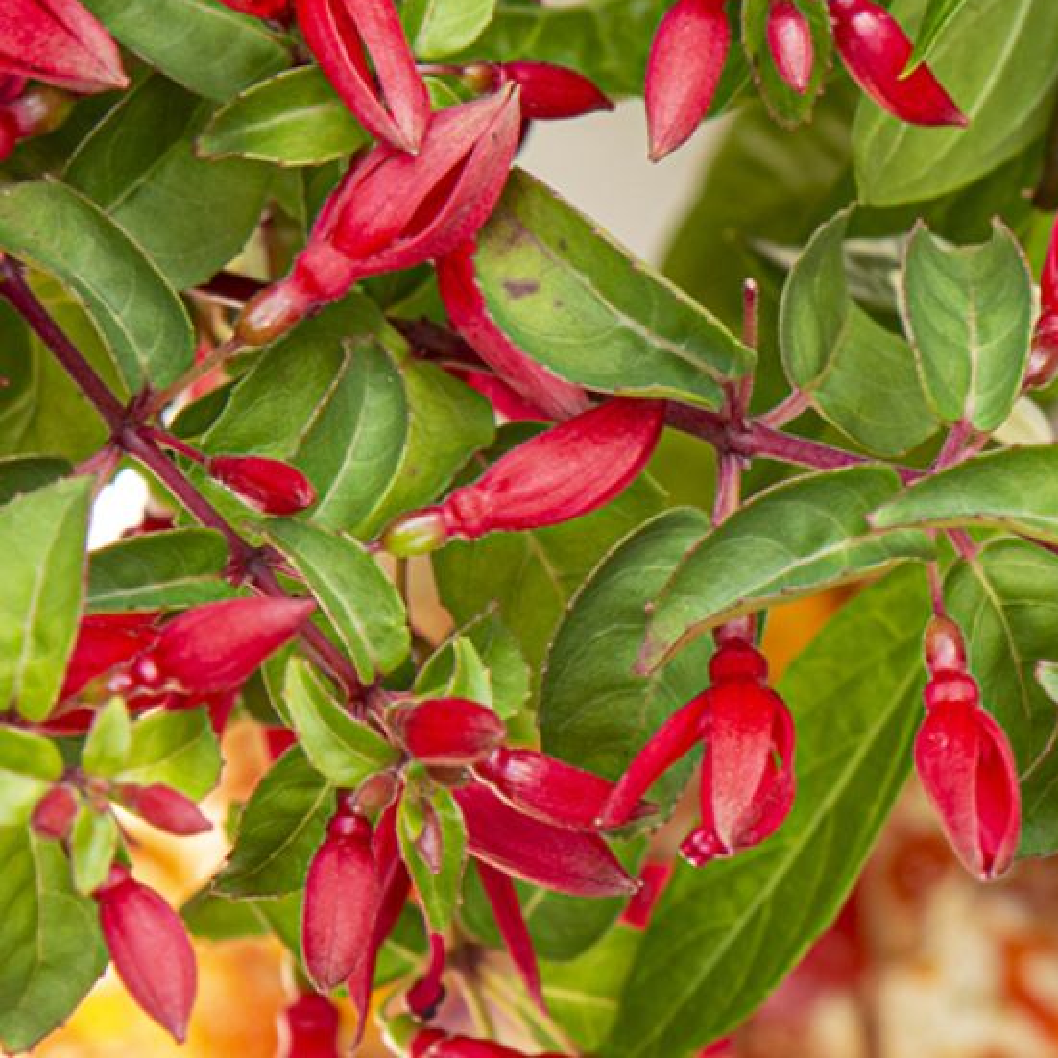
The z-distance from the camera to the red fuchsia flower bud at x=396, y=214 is 24.8 cm.
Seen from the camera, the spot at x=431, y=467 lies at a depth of 26.6 cm.
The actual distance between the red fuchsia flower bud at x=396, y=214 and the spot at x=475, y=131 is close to 0.8 cm.
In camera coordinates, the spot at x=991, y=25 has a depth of 33.8 cm.
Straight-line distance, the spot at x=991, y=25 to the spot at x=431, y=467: 9.0 cm.
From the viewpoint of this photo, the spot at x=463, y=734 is 24.4 cm away.
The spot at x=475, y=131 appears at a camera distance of 24.9 cm.
